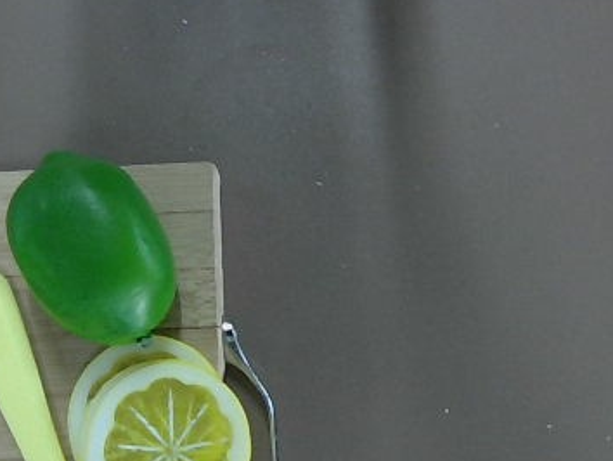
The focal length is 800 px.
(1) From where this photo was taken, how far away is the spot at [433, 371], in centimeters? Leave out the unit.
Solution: 31.4
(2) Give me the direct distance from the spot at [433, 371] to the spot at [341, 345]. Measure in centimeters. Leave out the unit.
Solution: 3.7
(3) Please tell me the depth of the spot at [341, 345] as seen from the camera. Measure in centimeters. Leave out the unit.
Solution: 31.6
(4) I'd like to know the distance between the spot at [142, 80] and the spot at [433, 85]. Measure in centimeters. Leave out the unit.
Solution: 12.3
